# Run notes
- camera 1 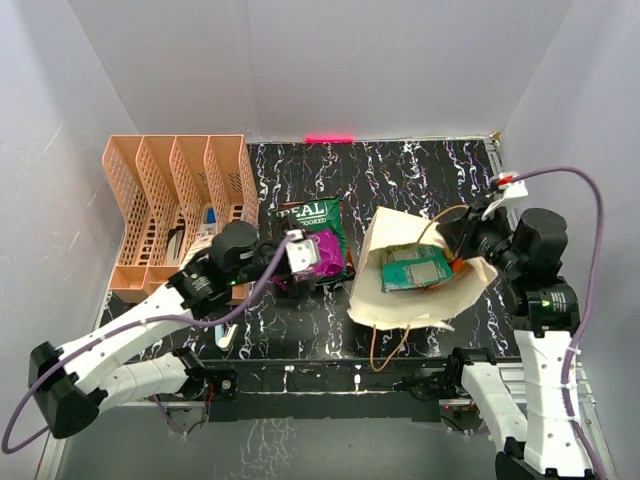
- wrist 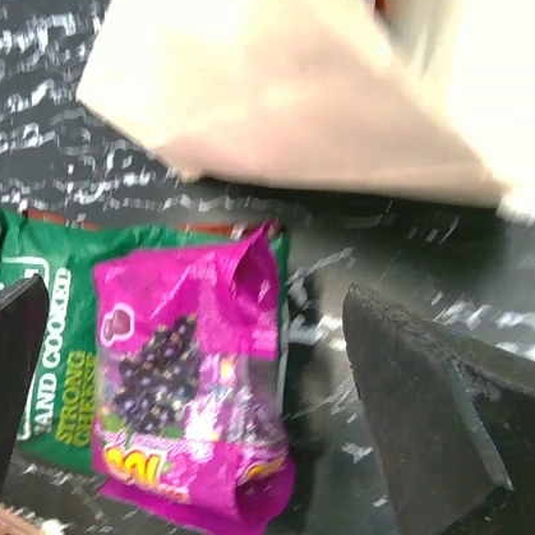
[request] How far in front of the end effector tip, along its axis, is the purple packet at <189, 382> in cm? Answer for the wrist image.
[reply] Something like 4.3 centimeters.
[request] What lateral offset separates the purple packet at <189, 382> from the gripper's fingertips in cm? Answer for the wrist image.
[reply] Looks like 0.3 centimeters left.
